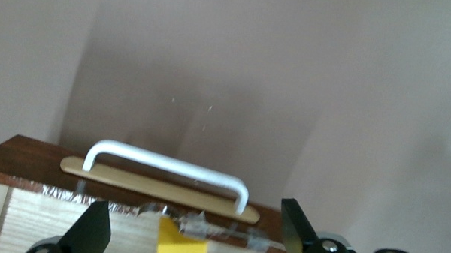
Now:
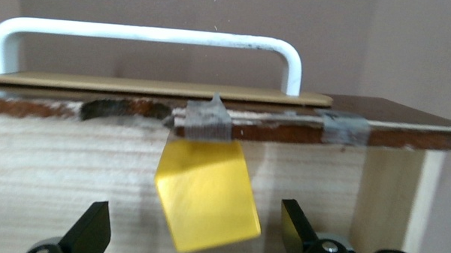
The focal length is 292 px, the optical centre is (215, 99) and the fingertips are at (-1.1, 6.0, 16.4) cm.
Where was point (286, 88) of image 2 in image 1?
[236, 209]
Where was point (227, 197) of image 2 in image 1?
out of view
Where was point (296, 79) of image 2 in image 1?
[242, 206]
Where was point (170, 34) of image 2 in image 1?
[185, 170]
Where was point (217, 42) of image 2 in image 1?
[208, 180]
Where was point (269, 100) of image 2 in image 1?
[226, 215]
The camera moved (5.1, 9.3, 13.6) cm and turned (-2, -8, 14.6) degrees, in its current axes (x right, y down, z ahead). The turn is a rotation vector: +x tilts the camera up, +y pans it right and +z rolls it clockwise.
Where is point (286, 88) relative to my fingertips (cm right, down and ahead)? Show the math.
In image 1: (236, 209)
Lens distortion: small
Corrected for the turn = (236, 209) rotated by (2, 8, -14.6) degrees = (303, 186)
Parallax in y = 186 − 88 = 98 px
Pixels from centre = 186 − 99 = 87 px
Depth = (focal length × move down − pixels from centre × move ahead) / parallax = (292 × 9.3 − 87 × 13.6) / 98 = (2715.6 − 1183.2) / 98 = 1532.4 / 98 = 15.6 cm
Right of the camera = (x − centre x) × depth / focal length = (286 − 215) × 15.6 / 292 = 3.8 cm
Down from the camera = (y − centre y) × depth / focal length = (88 − 99) × 15.6 / 292 = -0.6 cm
From the fingertips = (right, down, depth) − fingertips = (3.8, -0.6, 15.6) − (-1.1, 6.0, 16.4) = (4.9, -6.6, -0.8) cm
Would the fingertips close on that exact spot? no
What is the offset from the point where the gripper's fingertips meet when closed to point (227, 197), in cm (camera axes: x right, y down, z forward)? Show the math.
In image 1: out of view, so can't triangulate
Depth ≈ 14.7 cm
Right of the camera = (x − centre x) × depth / focal length = (227 − 215) × 14.7 / 292 = 0.6 cm
Down from the camera = (y − centre y) × depth / focal length = (197 − 99) × 14.7 / 292 = 4.9 cm
From the fingertips = (right, down, depth) − fingertips = (0.6, 4.9, 14.7) − (-1.1, 6.0, 16.4) = (1.7, -1.1, -1.7) cm
Would the fingertips close on that exact spot? maybe
